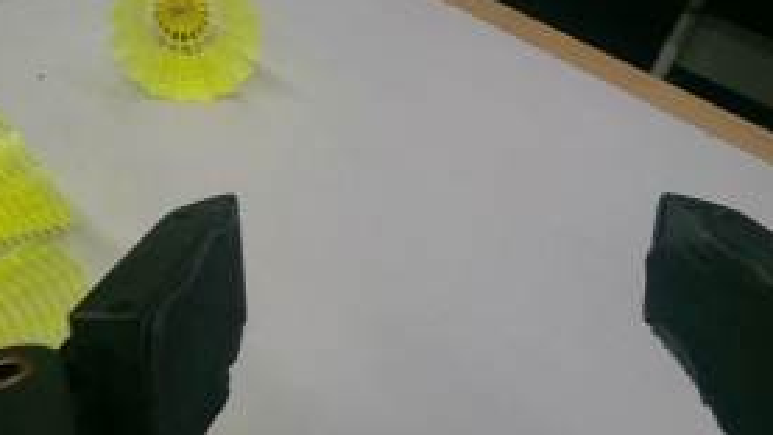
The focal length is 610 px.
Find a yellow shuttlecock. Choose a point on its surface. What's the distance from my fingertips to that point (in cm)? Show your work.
Where the fingertips would meet: at (440, 227), depth ≈ 11.2 cm
Yellow shuttlecock: at (185, 26), depth ≈ 27.6 cm
Forward = object depth - fingertip depth = 27.6 - 11.2 = 16.4 cm
Right of the fingertips ≈ -10.3 cm
Down from the fingertips ≈ -8.2 cm
Distance = √(forward² + right² + down²) = √(16.4² + (-10.3)² + (-8.2)²) = 21.0 cm
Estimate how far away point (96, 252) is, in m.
0.209
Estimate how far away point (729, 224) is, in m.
0.087
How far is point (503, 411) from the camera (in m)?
0.195
